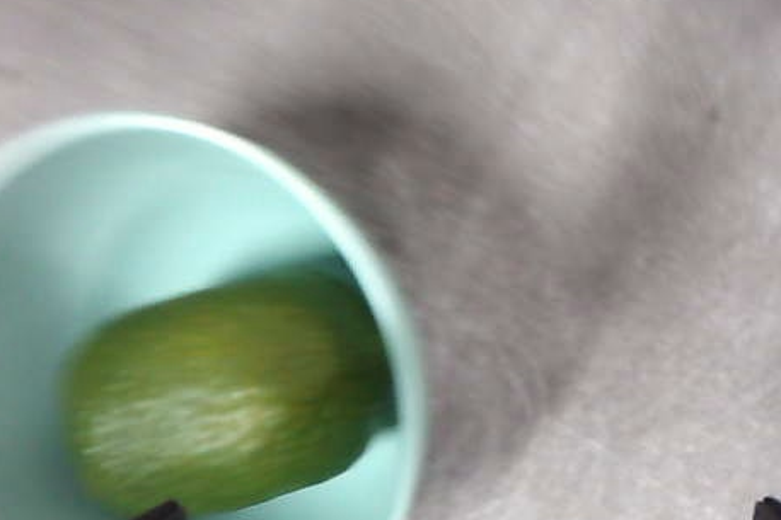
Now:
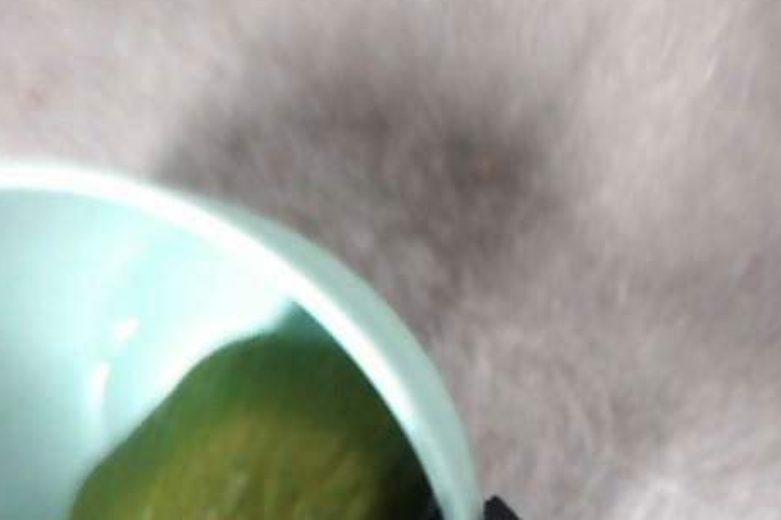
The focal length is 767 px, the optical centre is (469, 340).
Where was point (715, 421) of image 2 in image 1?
[628, 390]
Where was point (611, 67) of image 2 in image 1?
[536, 117]
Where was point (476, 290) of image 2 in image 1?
[438, 289]
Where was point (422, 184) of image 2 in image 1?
[396, 208]
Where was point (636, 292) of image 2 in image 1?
[562, 287]
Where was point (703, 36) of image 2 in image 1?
[602, 93]
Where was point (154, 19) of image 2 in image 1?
[198, 91]
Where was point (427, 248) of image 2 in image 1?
[400, 257]
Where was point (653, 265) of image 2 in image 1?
[574, 265]
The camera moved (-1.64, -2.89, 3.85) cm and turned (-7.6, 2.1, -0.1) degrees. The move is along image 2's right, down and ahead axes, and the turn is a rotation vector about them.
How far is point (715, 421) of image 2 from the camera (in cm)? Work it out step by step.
Match in image 1: (628, 390)
Lens distortion: small
Without the rotation = (628, 390) rotated by (7.6, -2.1, 0.1) degrees = (599, 288)
Shift in y = 288 − 421 = -133 px
Pixels from centre = 288 − 340 = -52 px
Depth = (focal length × move down − pixels from centre × move ahead) / shift = (767 × (-2.89) − (-52) × 3.85) / (-133) = (-2216.63 − (-200.2)) / (-133) = -2016.43 / (-133) = 15.2 cm
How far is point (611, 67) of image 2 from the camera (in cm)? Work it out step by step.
Match in image 1: (536, 117)
Lens distortion: small
Without the rotation = (536, 117) rotated by (7.6, -2.1, 0.1) degrees = (511, 2)
Shift in x = 511 − 611 = -100 px
Pixels from centre = 511 − 469 = 42 px
Depth = (focal length × move right − pixels from centre × move ahead) / shift = (767 × (-1.64) − 42 × 3.85) / (-100) = (-1257.88 − 161.7) / (-100) = -1419.58 / (-100) = 14.2 cm
